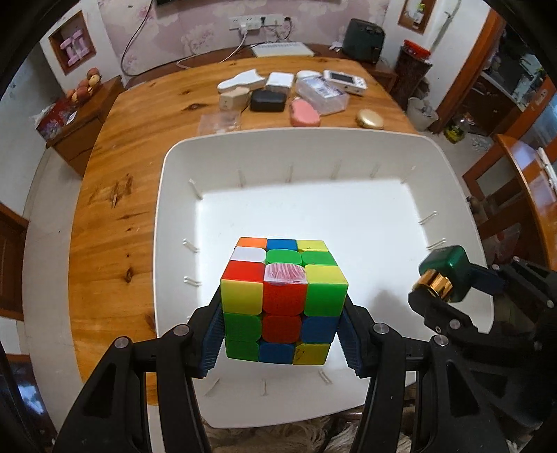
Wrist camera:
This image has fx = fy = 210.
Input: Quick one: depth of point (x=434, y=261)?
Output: 12 cm
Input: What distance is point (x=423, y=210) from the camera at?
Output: 24 cm
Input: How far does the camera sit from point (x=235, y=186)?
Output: 25 cm
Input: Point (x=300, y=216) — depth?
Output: 24 cm
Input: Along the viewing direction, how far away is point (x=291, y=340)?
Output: 9 cm
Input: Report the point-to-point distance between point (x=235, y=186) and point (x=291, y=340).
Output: 20 cm
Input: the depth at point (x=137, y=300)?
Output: 20 cm
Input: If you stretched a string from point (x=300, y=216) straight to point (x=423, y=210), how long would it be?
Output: 17 cm
